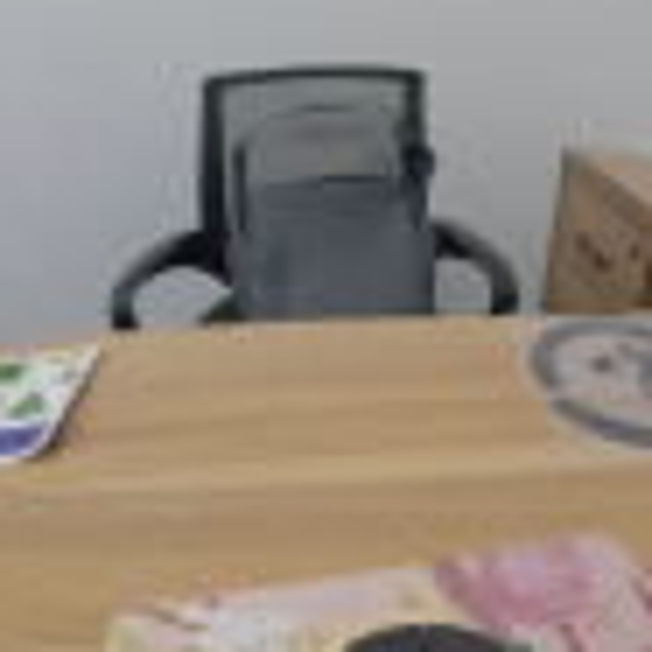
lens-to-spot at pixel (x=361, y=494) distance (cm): 32.0
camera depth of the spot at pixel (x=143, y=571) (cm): 27.8
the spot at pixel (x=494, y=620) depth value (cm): 23.9
